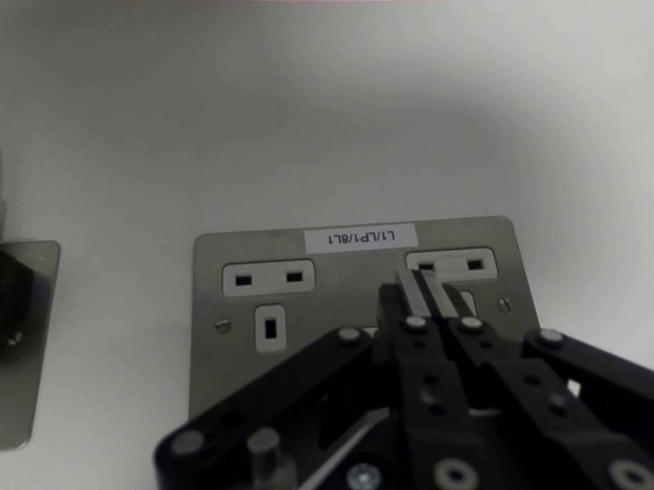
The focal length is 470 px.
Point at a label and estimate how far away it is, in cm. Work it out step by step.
Pixel: (372, 237)
Edge pixels: (305, 242), (416, 234)
Size in the image = √((416 − 305)² + (242 − 234)²) = 111 px
True size ≈ 5.1 cm
Distance from the camera = focal length × true size ÷ size in the image = 470 × 5.1 ÷ 111 = 21.6 cm
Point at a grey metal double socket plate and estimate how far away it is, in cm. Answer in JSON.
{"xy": [339, 305], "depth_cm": 20.0}
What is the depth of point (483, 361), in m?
0.110
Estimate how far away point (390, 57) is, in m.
0.256
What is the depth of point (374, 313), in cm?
19.9
